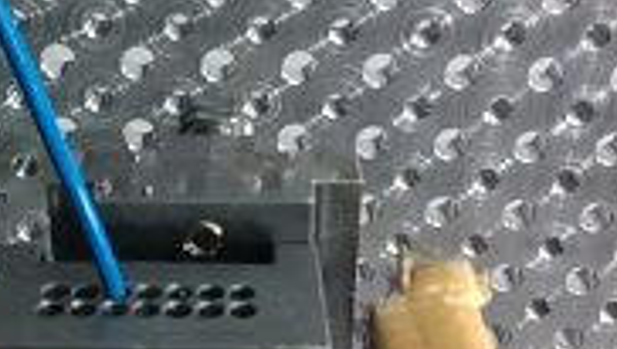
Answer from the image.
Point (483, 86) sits 25.9 centimeters from the camera.
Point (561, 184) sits 27.4 centimeters from the camera.
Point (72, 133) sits 25.6 centimeters from the camera.
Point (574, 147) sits 26.9 centimeters from the camera.
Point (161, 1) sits 24.2 centimeters from the camera.
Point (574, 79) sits 26.0 centimeters from the camera.
